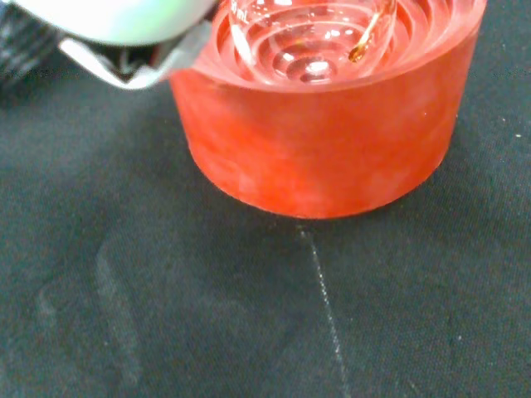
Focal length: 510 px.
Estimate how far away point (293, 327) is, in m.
0.134
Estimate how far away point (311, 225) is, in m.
0.154
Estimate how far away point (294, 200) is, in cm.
15.1
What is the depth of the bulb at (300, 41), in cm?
14.9
